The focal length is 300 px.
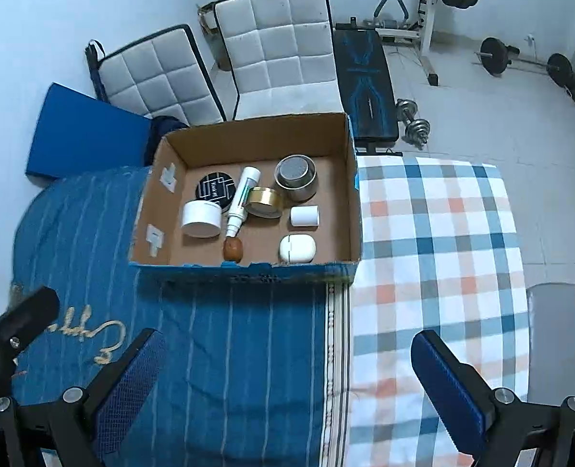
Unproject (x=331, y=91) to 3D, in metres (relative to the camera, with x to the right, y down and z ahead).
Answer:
(0.163, -0.533, 1.011)

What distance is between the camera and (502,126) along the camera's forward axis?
52.87 inches

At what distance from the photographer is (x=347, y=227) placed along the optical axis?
465mm

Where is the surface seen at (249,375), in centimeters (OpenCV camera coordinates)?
(-5.7, 21.0, 40.1)

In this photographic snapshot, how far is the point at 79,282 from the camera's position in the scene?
1.643 ft

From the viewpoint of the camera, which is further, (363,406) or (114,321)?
(114,321)

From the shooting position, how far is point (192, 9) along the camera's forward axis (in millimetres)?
1356

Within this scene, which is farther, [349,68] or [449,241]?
[349,68]

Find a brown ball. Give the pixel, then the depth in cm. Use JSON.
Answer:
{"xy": [233, 249], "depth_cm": 45.9}

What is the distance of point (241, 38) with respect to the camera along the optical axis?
867 millimetres

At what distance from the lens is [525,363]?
0.33m

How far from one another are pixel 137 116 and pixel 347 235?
856 mm

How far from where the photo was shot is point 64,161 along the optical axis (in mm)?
655

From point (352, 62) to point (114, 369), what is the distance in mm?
1694

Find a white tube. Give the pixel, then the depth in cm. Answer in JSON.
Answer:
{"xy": [241, 201], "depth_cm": 48.5}

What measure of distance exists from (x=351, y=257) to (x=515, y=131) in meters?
1.70

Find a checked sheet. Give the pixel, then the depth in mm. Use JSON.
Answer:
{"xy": [428, 256], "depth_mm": 431}

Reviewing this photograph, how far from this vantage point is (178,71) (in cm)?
83.3

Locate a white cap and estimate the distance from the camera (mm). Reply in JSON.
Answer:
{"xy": [304, 216], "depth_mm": 456}

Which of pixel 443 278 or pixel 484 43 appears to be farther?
pixel 484 43

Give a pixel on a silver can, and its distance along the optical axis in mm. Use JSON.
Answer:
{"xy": [296, 178], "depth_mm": 451}

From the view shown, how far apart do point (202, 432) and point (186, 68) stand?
3.252 feet

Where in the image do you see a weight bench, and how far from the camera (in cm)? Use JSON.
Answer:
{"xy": [367, 84], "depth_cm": 134.8}
